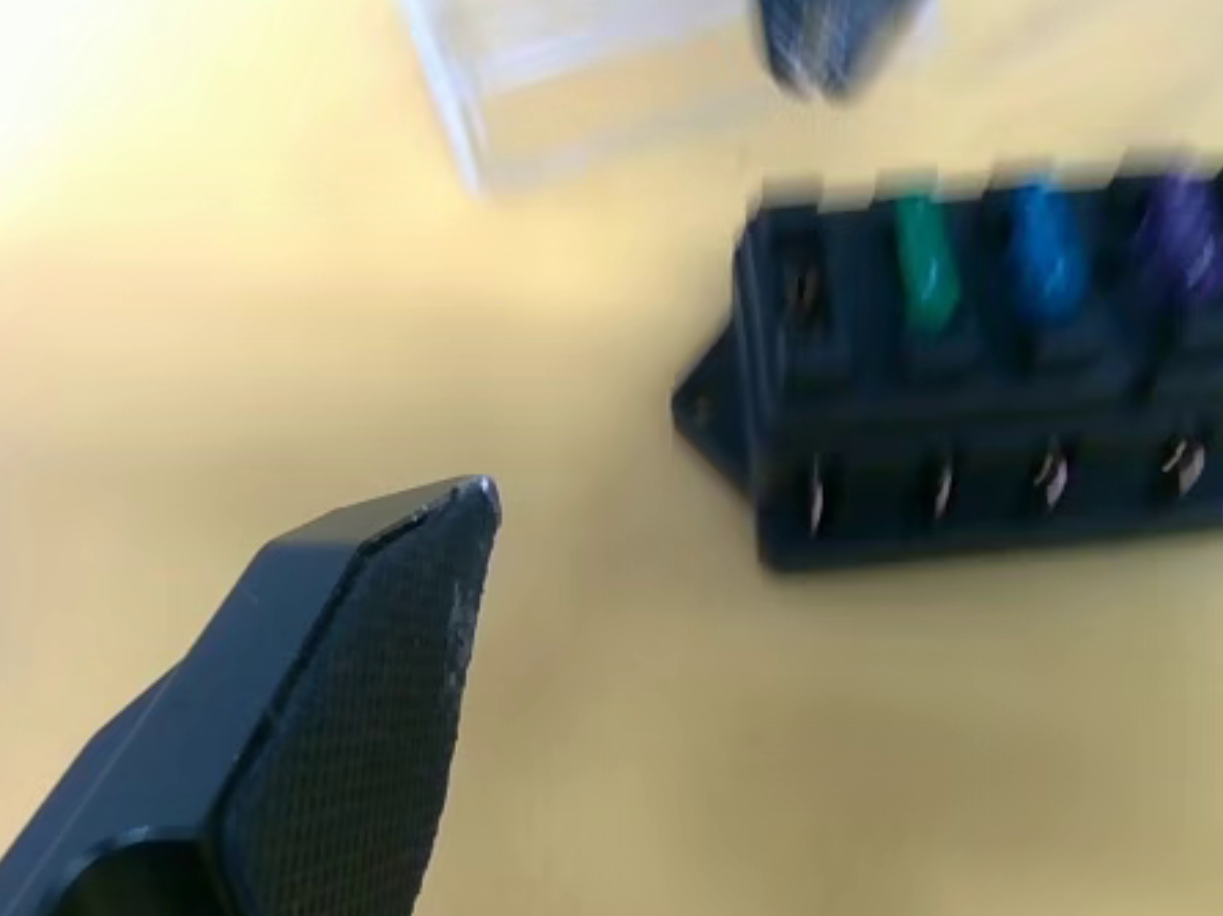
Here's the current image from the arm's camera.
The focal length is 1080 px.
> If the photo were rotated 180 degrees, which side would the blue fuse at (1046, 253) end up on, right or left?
left
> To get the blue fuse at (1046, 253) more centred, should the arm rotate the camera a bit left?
no
